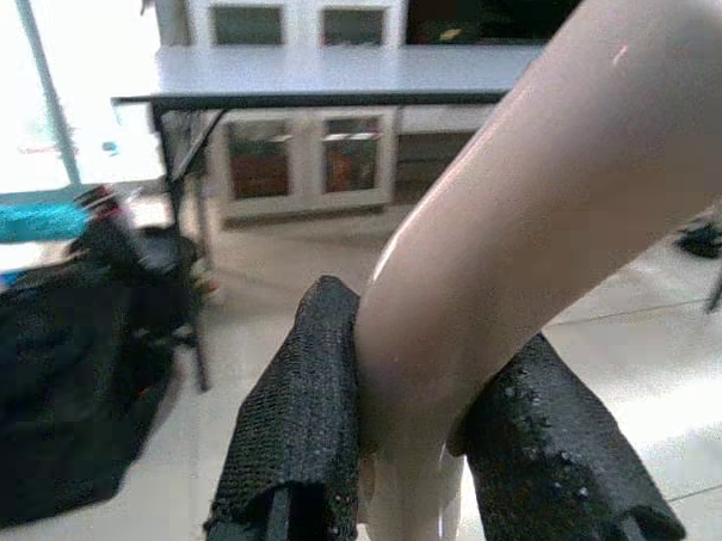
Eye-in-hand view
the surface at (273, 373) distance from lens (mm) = 62
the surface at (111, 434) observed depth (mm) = 880
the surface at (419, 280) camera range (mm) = 62
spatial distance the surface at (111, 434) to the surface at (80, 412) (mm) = 84
